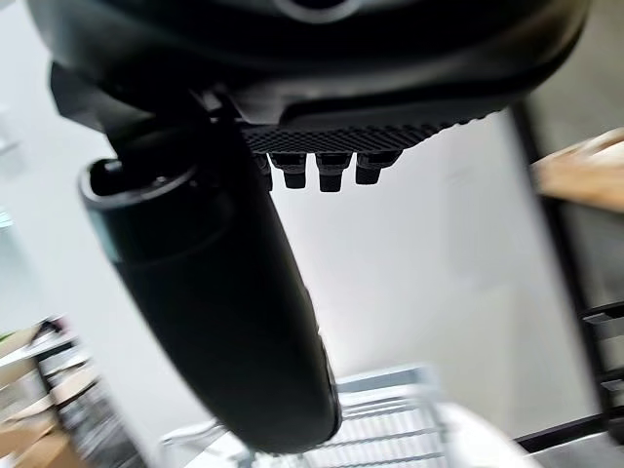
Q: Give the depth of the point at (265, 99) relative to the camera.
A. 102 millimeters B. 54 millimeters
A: B.
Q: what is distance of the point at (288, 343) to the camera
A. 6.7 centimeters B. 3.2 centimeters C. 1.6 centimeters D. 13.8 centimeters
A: A.
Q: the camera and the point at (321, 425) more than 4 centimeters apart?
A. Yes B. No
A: A.
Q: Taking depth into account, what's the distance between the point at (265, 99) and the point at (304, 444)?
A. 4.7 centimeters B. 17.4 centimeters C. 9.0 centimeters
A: C.
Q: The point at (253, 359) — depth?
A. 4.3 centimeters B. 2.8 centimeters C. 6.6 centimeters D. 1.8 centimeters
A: C.
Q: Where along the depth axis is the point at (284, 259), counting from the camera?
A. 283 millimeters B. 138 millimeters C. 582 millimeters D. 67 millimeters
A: D.
